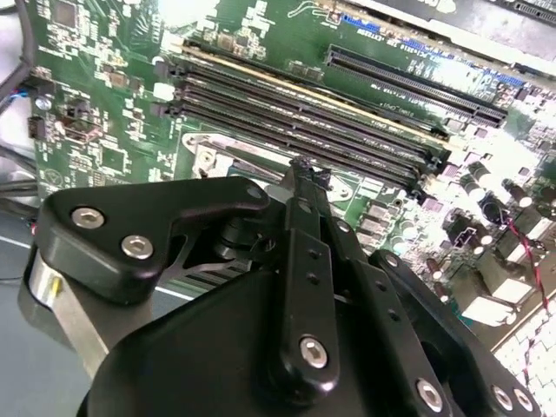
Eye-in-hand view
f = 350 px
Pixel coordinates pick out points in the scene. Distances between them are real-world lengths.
range point (73, 65) to point (33, 292)	153 mm
nearer the camera, point (486, 82) or point (104, 381)	point (104, 381)
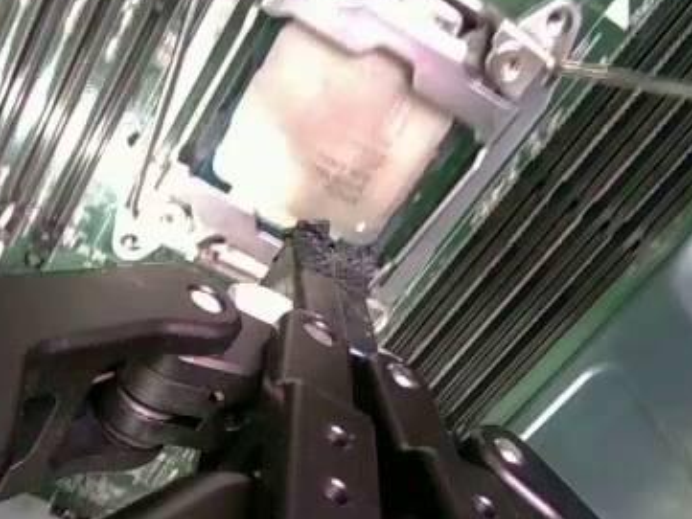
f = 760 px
range point (681, 349) to point (620, 382)	17 mm
